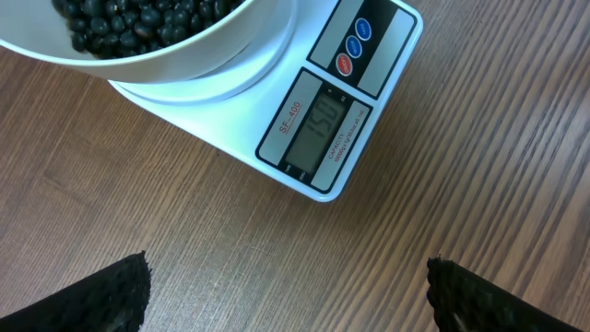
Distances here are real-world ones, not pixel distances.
range pixel (306, 259) to pixel (184, 206) = 0.095 m
range pixel (356, 16) to pixel (537, 31) = 0.147 m
range pixel (235, 19) to pixel (206, 168) = 0.121 m
lens-to-pixel (184, 206) distance = 0.215 m
pixel (235, 19) range from camera = 0.121 m
lens-to-pixel (306, 259) distance = 0.212 m
deeper object, pixel (537, 31) vs pixel (243, 100) = pixel (537, 31)
pixel (206, 168) camera depth = 0.217 m
